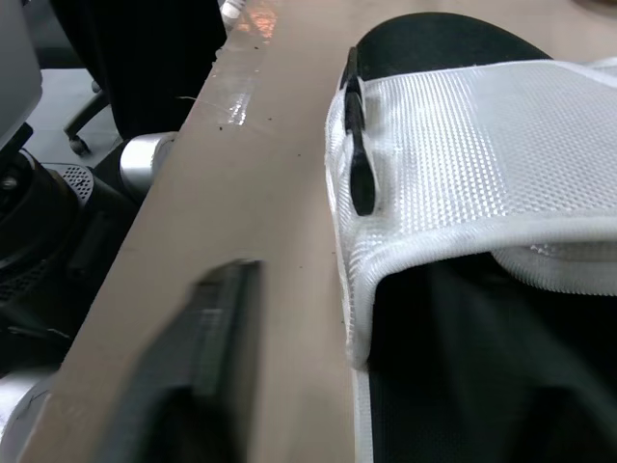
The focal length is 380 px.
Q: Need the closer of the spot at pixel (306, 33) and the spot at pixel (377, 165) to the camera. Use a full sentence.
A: Out of the spot at pixel (306, 33) and the spot at pixel (377, 165), closest to the camera is the spot at pixel (377, 165).
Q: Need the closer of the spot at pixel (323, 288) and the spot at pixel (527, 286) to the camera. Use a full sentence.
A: Out of the spot at pixel (323, 288) and the spot at pixel (527, 286), closest to the camera is the spot at pixel (527, 286).
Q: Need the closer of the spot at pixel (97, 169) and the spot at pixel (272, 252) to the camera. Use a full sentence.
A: Out of the spot at pixel (97, 169) and the spot at pixel (272, 252), closest to the camera is the spot at pixel (272, 252).
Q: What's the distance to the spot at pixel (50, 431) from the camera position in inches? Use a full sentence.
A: Measured from the camera, the spot at pixel (50, 431) is 4.3 in away.
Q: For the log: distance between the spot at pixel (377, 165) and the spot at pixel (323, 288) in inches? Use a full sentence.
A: The estimated distance from the spot at pixel (323, 288) to the spot at pixel (377, 165) is 2.0 in.
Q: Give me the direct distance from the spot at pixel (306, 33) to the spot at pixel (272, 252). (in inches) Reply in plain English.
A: Straight-line distance, the spot at pixel (306, 33) to the spot at pixel (272, 252): 6.1 in.
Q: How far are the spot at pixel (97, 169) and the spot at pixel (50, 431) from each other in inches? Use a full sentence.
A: The spot at pixel (97, 169) and the spot at pixel (50, 431) are 12.5 in apart.
